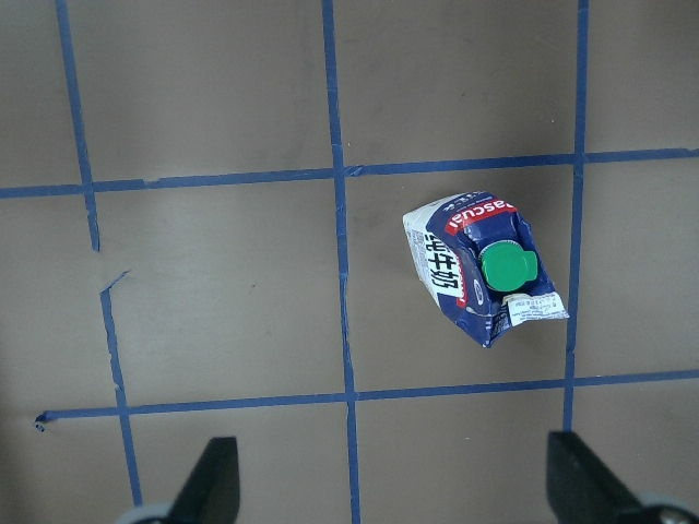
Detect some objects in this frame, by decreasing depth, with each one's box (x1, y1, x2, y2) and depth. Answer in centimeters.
1. blue snack bag: [403, 191, 568, 347]; 33.6 cm
2. green plastic cap: [481, 240, 538, 293]; 32.4 cm

